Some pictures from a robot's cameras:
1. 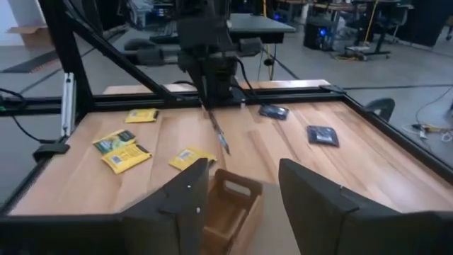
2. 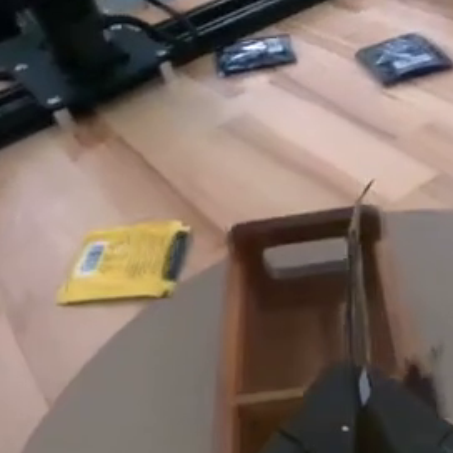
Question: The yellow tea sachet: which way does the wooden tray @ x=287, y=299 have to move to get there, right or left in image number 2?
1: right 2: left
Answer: 2

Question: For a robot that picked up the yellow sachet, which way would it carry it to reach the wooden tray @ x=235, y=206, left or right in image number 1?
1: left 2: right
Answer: 2

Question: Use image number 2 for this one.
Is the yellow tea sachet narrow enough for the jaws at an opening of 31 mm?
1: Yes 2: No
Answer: 2

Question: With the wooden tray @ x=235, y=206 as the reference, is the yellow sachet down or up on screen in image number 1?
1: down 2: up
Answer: 2

